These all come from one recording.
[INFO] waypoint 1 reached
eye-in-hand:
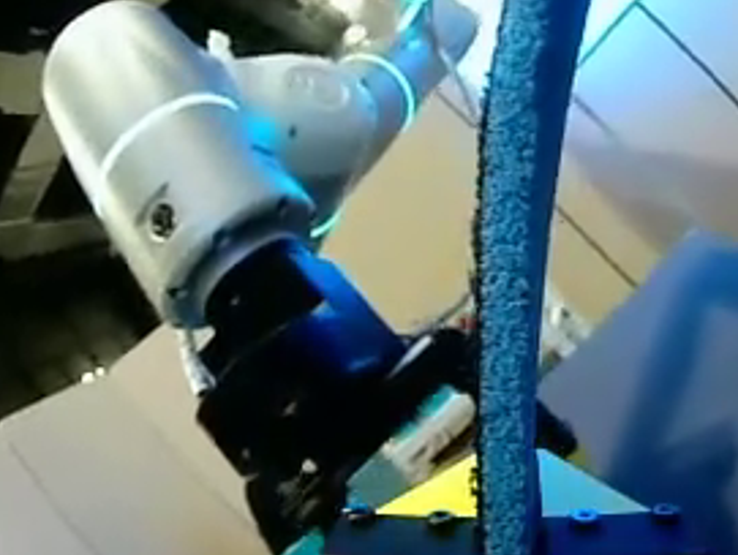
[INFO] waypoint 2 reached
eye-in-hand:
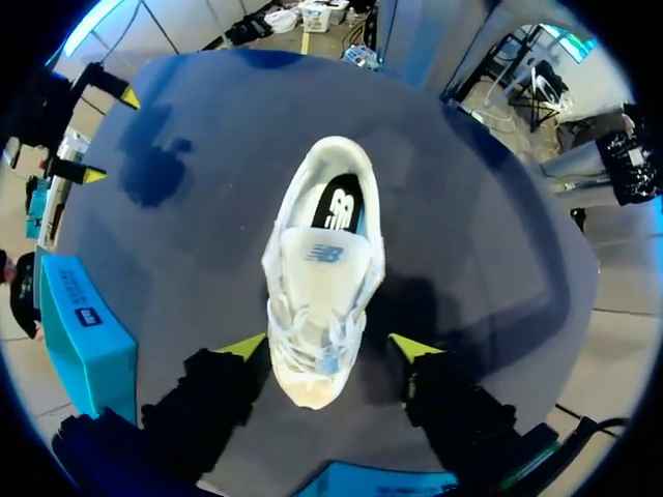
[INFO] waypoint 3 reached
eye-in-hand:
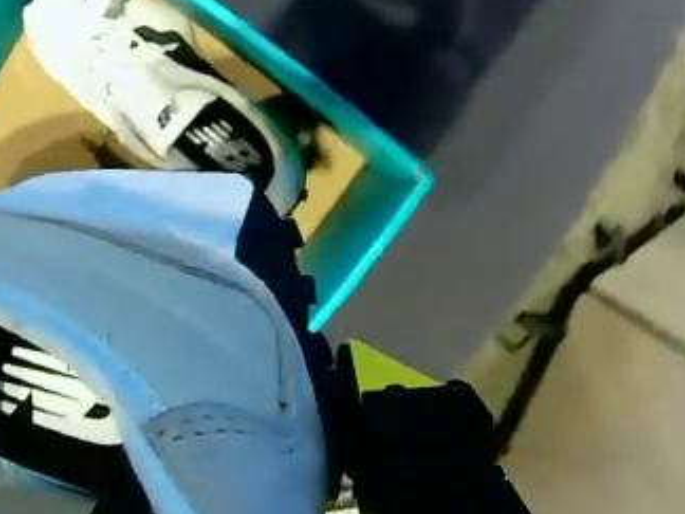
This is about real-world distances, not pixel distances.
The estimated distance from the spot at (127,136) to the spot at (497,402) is 1.58 meters.
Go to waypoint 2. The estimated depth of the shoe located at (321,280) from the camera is 0.17 meters.
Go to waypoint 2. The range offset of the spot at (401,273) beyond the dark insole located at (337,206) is 0.06 meters.
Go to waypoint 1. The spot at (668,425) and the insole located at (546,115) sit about 0.56 meters from each other.
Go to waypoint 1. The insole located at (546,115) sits 0.05 meters from the camera.
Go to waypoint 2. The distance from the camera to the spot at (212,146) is 0.29 meters.
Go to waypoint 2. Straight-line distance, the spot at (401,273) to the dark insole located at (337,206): 0.13 meters.
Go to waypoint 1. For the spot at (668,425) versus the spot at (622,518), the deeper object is the spot at (668,425).
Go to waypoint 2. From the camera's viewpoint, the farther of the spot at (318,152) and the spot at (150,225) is the spot at (150,225).
